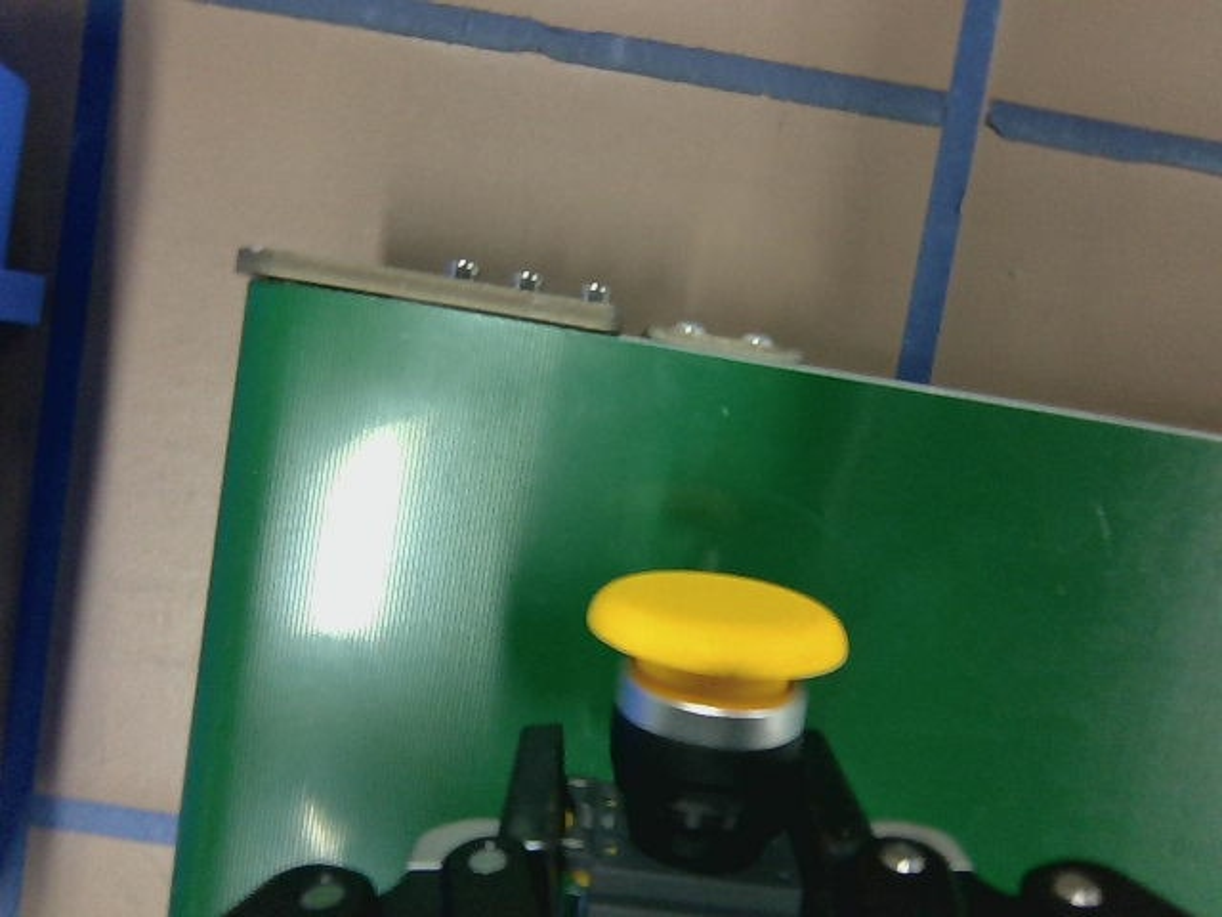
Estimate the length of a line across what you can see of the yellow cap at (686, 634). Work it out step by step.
Physical size ≈ 4.2 cm
Opposite edges: (589, 620), (844, 657)
Size in the image = √((844 - 589)² + (657 - 620)²) = 258 px
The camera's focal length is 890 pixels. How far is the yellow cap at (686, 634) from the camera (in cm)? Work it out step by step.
Distance from the camera = focal length · physical size / size in the image = 890 · 4.2 / 258 = 14.5 cm
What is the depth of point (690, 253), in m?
0.251
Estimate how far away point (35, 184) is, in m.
0.248
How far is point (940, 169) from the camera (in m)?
0.250
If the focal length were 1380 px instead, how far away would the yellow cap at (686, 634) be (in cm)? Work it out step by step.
Distance from the camera = focal length · physical size / size in the image = 1380 · 4.2 / 258 = 22.5 cm
